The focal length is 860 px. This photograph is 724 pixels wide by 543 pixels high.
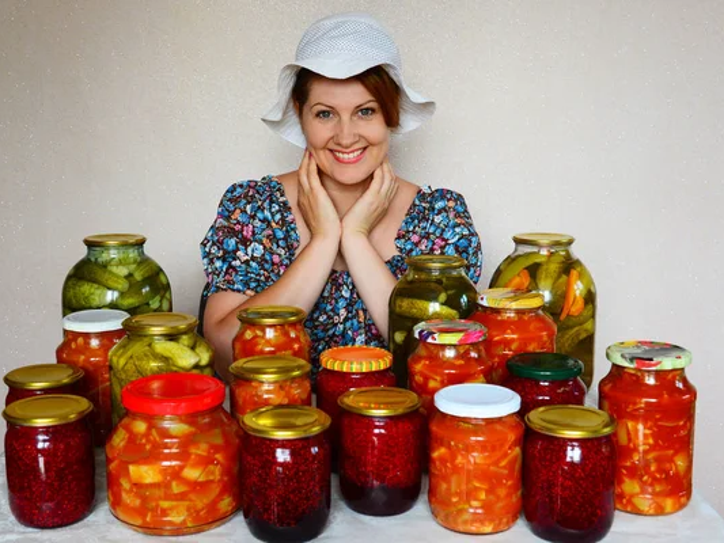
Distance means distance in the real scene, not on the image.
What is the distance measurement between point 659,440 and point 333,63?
41.4 inches

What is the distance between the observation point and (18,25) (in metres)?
2.25

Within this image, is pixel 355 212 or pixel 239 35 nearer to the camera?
pixel 355 212

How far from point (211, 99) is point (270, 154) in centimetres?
21

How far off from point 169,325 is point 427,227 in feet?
3.18

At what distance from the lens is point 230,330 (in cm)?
158

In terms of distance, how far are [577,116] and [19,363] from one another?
1682 mm

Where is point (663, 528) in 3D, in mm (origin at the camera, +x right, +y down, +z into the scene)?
(320, 273, 919)

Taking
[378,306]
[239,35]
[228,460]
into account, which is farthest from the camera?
[239,35]

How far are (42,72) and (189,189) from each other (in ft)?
1.59

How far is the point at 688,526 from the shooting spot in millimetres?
925

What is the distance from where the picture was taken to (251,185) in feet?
6.46

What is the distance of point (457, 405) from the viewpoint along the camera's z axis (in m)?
0.87

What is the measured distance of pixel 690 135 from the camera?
7.70 feet

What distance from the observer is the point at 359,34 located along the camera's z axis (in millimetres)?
1733

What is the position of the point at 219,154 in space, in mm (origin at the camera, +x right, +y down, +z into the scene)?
(-384, -316, 2315)

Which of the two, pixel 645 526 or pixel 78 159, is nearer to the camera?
pixel 645 526

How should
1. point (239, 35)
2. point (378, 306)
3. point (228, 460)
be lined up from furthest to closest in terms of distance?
point (239, 35) → point (378, 306) → point (228, 460)

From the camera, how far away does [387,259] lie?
1.91 meters

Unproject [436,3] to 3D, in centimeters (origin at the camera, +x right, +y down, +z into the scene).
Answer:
(19, -70, 225)

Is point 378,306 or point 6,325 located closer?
point 378,306

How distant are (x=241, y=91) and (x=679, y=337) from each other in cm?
140

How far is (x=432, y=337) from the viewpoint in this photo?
0.99m
